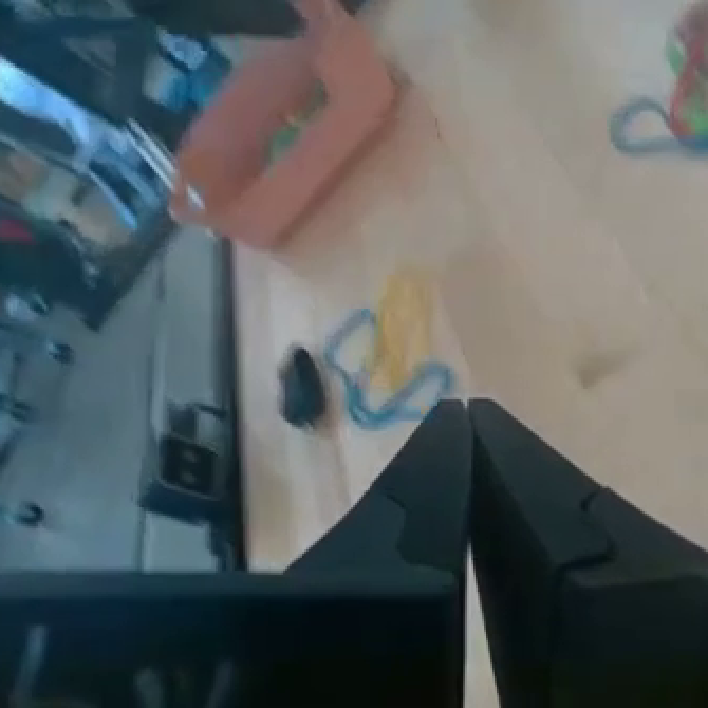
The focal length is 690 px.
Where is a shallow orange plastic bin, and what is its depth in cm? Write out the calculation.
Location: (250, 203)
Opposite edges: (207, 225), (364, 28)
Span in the image = √((364 - 207)² + (225 - 28)²) = 252 px
True span ≈ 19.2 cm
Depth = focal length × true span / span in the image = 690 × 19.2 / 252 = 52.6 cm
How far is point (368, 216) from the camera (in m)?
0.486
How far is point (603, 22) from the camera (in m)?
0.383
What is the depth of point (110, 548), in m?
2.639
